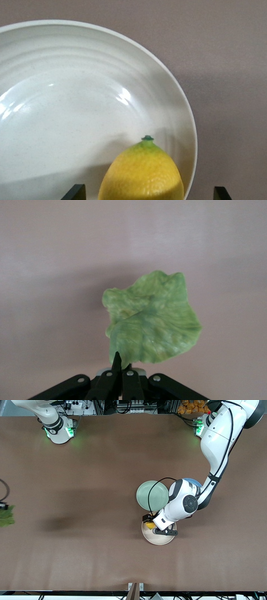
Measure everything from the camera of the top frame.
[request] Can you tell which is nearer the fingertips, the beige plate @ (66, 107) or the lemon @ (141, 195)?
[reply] the lemon
